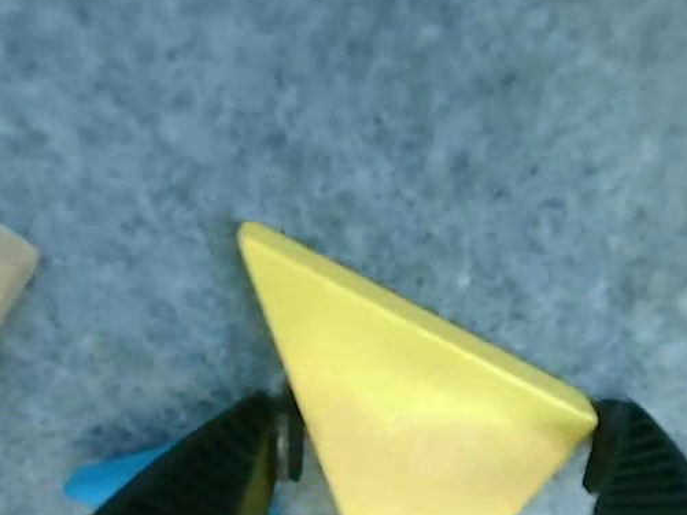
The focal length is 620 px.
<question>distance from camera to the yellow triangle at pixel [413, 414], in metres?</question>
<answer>~0.104 metres.</answer>
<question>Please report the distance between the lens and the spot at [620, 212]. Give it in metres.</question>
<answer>~0.098 metres.</answer>
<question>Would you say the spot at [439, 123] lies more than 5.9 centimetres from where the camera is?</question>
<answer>Yep.</answer>
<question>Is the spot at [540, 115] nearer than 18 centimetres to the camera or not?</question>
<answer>Yep.</answer>
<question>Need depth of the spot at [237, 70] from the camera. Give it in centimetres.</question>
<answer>~9.1 centimetres.</answer>
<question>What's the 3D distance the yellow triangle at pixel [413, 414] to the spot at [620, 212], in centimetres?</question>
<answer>~4.7 centimetres.</answer>
